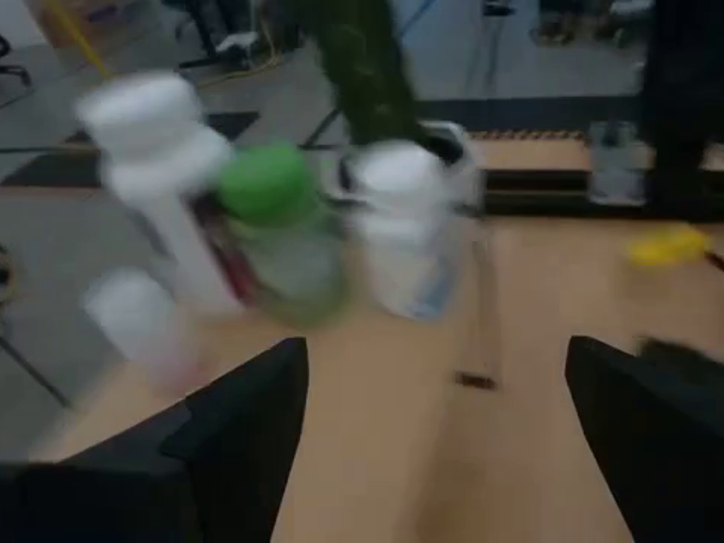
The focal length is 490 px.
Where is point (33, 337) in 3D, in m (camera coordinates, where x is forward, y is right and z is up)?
(1.791, -1.155, -0.233)

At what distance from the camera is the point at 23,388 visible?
1.65 meters

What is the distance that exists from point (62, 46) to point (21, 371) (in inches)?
161.41

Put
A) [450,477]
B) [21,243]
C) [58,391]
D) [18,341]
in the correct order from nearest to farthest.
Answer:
[450,477] → [58,391] → [18,341] → [21,243]

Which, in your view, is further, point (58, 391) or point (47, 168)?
point (47, 168)

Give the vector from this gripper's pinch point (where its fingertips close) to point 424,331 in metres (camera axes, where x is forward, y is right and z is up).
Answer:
(0.141, 0.015, -0.010)

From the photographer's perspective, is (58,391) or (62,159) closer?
(58,391)

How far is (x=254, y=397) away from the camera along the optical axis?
7.8cm

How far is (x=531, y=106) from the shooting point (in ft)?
7.77

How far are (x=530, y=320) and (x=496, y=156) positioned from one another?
257mm

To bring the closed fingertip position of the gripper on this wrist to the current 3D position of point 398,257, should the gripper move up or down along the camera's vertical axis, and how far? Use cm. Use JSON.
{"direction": "up", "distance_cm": 2.7}

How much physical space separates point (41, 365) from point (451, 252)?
1831 millimetres

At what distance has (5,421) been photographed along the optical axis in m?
1.56

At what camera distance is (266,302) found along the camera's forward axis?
0.940 ft

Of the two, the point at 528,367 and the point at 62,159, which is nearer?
the point at 528,367

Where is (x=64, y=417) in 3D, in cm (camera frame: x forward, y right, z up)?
(152.2, -89.6, -44.0)

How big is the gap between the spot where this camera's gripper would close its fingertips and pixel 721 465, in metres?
0.06

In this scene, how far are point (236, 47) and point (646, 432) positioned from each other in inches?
156.84

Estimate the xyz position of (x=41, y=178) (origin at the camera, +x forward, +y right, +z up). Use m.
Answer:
(2.696, -1.695, 0.491)

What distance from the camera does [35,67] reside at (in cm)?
433.3

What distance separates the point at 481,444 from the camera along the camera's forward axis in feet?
1.14

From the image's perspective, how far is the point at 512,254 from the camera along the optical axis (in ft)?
1.60

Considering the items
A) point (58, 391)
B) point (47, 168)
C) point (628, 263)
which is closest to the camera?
point (628, 263)

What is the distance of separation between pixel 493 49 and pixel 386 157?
3168 mm

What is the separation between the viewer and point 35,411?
156.6cm

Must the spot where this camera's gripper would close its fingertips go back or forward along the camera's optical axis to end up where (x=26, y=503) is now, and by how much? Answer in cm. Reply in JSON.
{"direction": "back", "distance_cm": 7.0}

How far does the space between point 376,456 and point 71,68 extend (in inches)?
190.21
